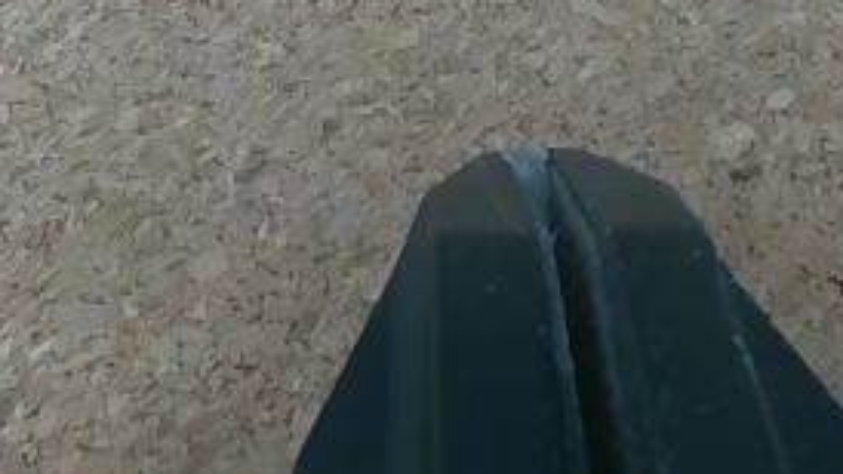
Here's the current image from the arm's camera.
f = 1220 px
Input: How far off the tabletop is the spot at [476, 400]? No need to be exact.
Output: about 25 millimetres
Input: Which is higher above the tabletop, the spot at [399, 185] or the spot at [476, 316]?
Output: the spot at [476, 316]
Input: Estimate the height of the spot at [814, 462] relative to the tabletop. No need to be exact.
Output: about 24 millimetres
